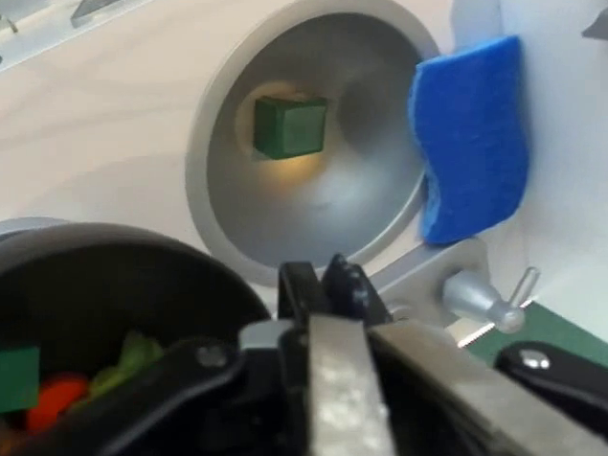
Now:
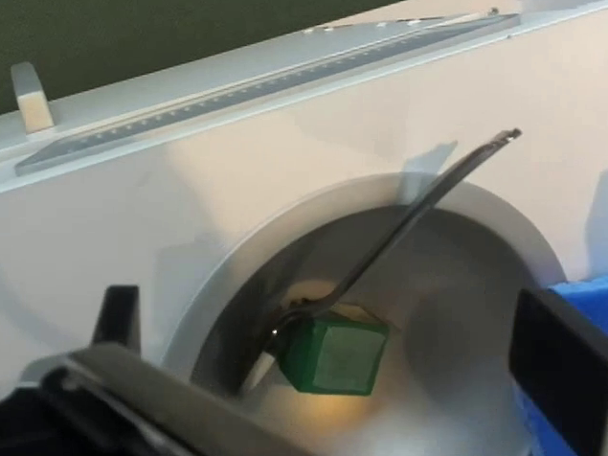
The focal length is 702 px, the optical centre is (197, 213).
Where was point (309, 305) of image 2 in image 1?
[269, 98]
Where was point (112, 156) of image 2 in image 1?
[146, 1]
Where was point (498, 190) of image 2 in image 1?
out of view
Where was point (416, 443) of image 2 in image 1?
[353, 185]
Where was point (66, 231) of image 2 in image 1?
[123, 55]
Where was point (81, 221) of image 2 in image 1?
[132, 47]
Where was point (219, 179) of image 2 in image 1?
[215, 9]
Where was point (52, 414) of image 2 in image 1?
on the gripper
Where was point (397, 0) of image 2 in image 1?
out of view
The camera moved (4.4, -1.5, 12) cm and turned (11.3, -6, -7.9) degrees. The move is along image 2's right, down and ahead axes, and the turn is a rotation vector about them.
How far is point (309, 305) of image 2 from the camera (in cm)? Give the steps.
In image 1: (269, 98)
Lens distortion: small
With the camera's turn undone = (269, 98) rotated by (-11.3, 6, 7.9) degrees = (349, 253)
Disparity in y = 253 − 305 = -52 px
Pixels from centre = 253 − 213 = 40 px
Depth = (focal length × move down − pixels from centre × move ahead) / disparity = (702 × (-1.5) − 40 × 12) / (-52) = (-1053 − 480) / (-52) = -1533 / (-52) = 29.5 cm
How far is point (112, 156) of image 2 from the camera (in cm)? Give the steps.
In image 1: (146, 1)
Lens distortion: small
With the camera's turn undone = (146, 1) rotated by (-11.3, 6, 7.9) degrees = (239, 145)
Disparity in x = 239 − 112 = 127 px
Pixels from centre = 239 − 197 = 42 px
Depth = (focal length × move right − pixels from centre × move ahead) / disparity = (702 × 4.4 − 42 × 12) / 127 = (3088.8 − 504) / 127 = 2584.8 / 127 = 20.4 cm
